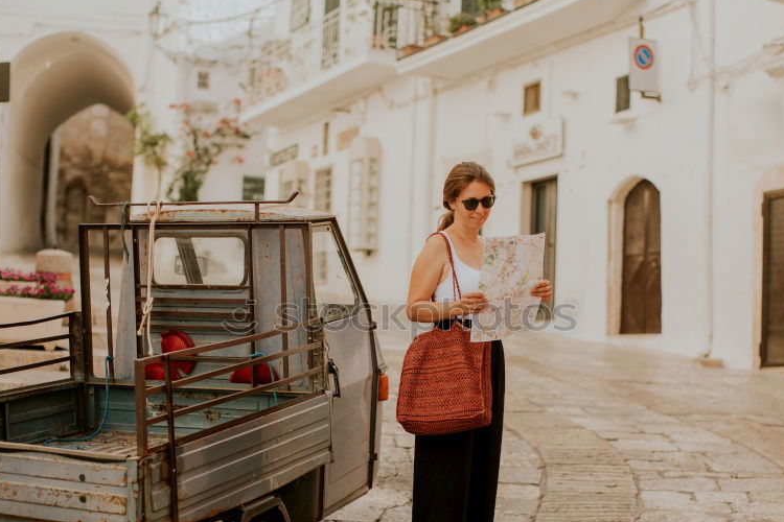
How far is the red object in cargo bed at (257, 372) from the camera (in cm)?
451.2
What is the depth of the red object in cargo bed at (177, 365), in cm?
471.1
